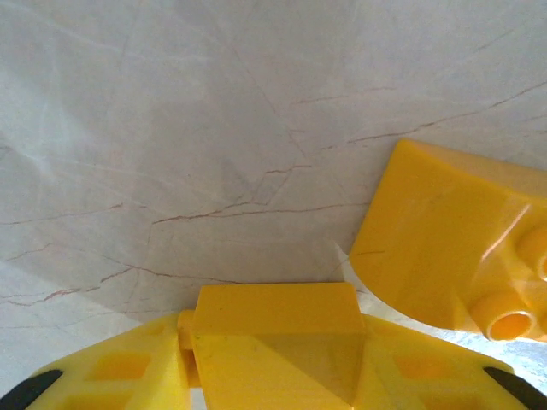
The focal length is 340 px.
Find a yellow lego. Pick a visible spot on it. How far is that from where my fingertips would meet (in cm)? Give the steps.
Where the fingertips would meet: at (271, 333), depth ~ 9.3 cm
Yellow lego: at (449, 249), depth ~ 6.1 cm
Forward = object depth - fingertip depth = 6.1 - 9.3 = -3.2 cm
Right of the fingertips ~ 3.2 cm
Down from the fingertips ~ -2.7 cm
Straight-line distance = sqrt(forward**2 + right**2 + down**2) = sqrt((-3.2)**2 + 3.2**2 + (-2.7)**2) = 5.3 cm
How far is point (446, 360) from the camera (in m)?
0.065
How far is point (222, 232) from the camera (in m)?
0.078
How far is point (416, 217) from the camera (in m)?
0.064
